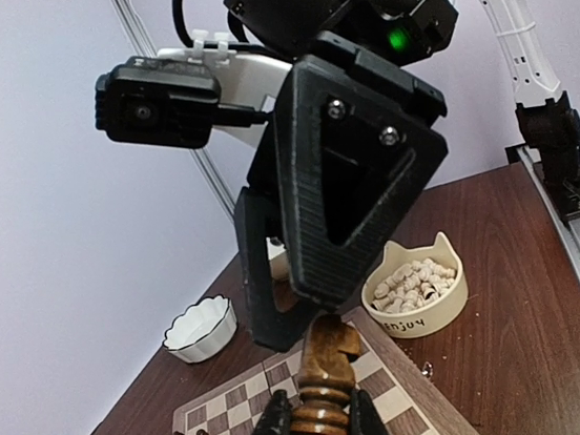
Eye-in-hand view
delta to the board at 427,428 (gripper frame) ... Right: 9 cm / down: 16 cm / forward: 9 cm
